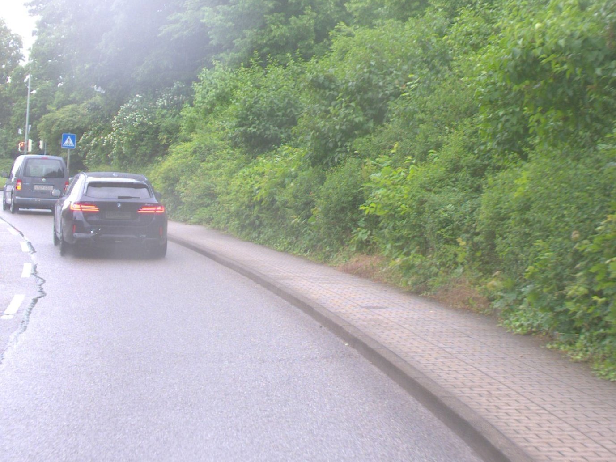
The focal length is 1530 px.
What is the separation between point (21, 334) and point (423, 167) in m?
8.24

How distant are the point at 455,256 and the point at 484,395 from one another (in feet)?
28.5

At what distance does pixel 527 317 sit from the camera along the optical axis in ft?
50.8

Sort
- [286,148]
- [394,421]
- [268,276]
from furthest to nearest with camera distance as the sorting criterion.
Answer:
[286,148] > [268,276] > [394,421]

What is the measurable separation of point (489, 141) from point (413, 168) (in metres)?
1.51

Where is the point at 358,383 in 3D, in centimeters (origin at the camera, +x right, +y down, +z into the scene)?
(39, 118, 1192)

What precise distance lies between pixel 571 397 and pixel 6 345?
5.68 meters

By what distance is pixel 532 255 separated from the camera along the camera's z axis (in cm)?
1542

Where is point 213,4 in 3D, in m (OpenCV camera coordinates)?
(-3.27, -7.77, 52.77)

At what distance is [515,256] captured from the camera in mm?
16009

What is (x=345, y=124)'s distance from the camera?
27.0m

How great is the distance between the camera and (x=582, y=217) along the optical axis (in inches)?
524

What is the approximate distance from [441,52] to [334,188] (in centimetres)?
334

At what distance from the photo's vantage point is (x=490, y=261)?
58.6ft

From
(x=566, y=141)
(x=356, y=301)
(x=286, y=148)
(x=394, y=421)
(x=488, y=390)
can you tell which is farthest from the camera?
(x=286, y=148)

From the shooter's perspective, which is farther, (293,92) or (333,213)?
(293,92)

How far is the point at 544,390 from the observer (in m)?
10.8

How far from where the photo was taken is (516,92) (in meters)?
18.4

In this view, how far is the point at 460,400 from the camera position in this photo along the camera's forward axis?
10.2 metres

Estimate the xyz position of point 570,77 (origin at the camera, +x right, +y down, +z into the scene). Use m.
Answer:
(2.53, -1.47, 14.77)

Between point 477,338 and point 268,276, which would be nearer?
point 477,338

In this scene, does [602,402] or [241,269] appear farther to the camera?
[241,269]

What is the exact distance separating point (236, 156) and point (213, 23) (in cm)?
1052
